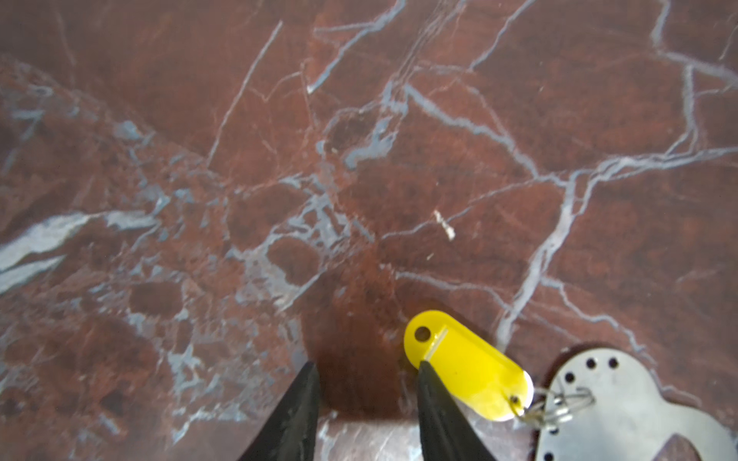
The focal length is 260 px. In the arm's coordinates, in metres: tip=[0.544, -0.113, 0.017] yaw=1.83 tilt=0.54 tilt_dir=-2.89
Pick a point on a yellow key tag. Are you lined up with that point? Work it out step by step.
Yellow key tag: pixel (482, 378)
Spot straight below the gripper: (365, 373)
Offset right in the image ≈ 0.043 m
Offset up in the image ≈ -0.001 m
Image right, in the arm's axes = (cos(yaw), sin(yaw)) = (cos(1.83), sin(1.83)) = (-0.256, 0.967)
Image up, in the arm's axes = (-sin(yaw), cos(yaw)) = (-0.967, -0.256)
Move = offset right * image right + offset up * image up = 0.043 * (-0.256, 0.967) + (-0.001) * (-0.967, -0.256) = (-0.010, 0.042) m
New position = tip + move = (0.544, -0.113) + (-0.010, 0.042) = (0.534, -0.071) m
Length of the move = sqrt((-0.010)^2 + 0.042^2) = 0.043 m
Lined up (within 0.02 m)? 0.043 >= 0.02, so no
